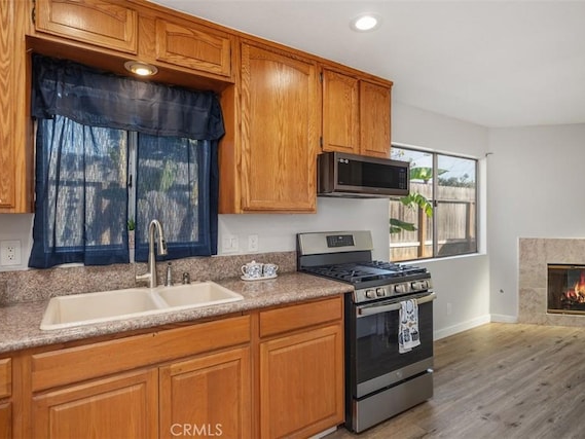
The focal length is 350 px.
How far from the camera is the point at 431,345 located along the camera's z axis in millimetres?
2468

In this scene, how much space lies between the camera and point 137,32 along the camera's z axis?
1.75 meters

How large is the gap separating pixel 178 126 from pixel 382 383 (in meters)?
2.03

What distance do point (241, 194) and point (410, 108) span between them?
2.28 m

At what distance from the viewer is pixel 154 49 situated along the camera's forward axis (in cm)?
179

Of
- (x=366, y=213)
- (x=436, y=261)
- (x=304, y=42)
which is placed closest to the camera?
(x=304, y=42)

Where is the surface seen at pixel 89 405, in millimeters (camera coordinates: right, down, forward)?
(-790, 726, 1358)

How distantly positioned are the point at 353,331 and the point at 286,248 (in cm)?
79

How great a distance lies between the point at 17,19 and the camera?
1497mm

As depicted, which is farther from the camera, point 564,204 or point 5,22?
point 564,204

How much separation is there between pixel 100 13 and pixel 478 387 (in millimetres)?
3439

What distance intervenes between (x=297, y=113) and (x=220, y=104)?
50cm

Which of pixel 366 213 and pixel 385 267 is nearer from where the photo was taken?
pixel 385 267

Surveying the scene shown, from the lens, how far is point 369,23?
1.95m

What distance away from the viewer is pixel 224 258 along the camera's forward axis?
2.30m

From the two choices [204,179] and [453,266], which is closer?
[204,179]

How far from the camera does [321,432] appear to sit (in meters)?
2.06

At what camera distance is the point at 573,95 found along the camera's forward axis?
3194 mm

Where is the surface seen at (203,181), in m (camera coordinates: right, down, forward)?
(-0.57, -0.24, 2.22)

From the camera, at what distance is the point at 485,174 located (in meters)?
4.42

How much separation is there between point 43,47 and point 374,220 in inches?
102

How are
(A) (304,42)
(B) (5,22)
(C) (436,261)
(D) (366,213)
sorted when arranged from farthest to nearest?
(C) (436,261), (D) (366,213), (A) (304,42), (B) (5,22)

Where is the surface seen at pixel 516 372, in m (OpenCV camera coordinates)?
(1.90, 1.30, 2.97)
